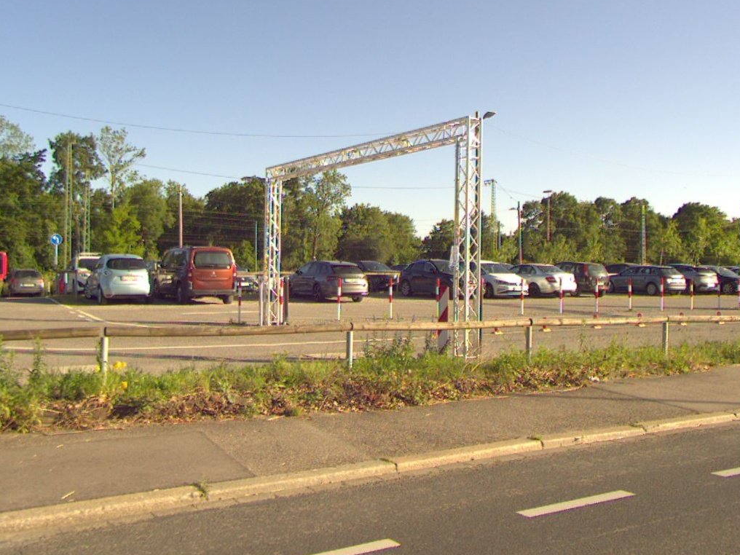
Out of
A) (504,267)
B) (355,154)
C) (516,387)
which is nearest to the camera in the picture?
(516,387)

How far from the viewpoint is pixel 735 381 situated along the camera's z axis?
985 cm

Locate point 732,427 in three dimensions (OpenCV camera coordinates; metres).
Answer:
(3.54, 1.41, 7.42)

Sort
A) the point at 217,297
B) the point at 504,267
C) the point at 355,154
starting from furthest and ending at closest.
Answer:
the point at 504,267
the point at 217,297
the point at 355,154

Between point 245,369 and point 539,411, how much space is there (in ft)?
10.8

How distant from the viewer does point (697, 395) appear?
8.89m

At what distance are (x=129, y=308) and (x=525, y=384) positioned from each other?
11.8 metres

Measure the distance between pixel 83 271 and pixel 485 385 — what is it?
20.5 metres

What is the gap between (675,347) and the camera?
11.7 meters

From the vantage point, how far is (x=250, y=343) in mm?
12101

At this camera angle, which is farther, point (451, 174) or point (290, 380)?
point (451, 174)

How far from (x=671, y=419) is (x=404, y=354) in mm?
3229

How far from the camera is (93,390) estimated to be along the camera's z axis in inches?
274

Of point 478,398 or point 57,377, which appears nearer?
point 57,377

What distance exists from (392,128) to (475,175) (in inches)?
75.0

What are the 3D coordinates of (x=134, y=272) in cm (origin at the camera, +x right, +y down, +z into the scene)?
(-747, -17, 2207)

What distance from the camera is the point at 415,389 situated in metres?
8.48

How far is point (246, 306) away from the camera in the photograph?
61.4 ft

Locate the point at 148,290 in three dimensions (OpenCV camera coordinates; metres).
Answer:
(-7.16, 0.42, 22.53)

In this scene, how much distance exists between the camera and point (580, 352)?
10561mm

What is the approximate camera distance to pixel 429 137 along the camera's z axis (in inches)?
452

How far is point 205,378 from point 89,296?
52.2 feet
